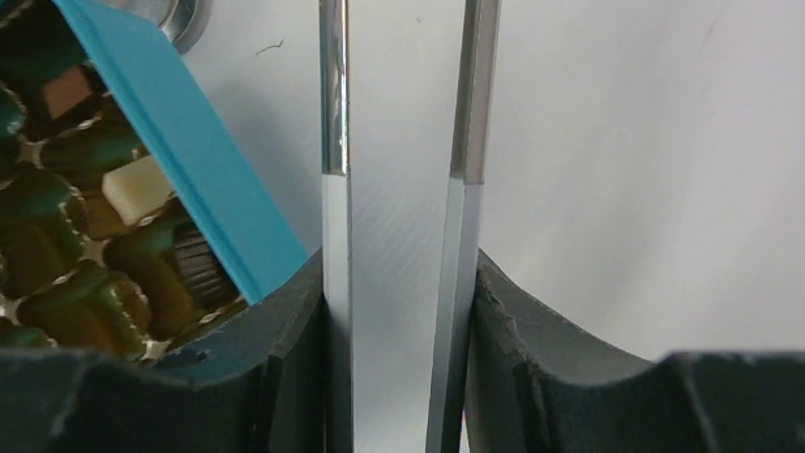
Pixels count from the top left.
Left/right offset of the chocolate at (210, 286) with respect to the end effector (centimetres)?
About 8.3 cm to the left.
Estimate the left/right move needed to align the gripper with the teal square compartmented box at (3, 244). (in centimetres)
Probably 17.4 cm to the left.
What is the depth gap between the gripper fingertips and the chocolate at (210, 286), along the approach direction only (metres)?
Roughly 0.040 m.
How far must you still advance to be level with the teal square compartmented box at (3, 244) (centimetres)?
5.3 cm forward.
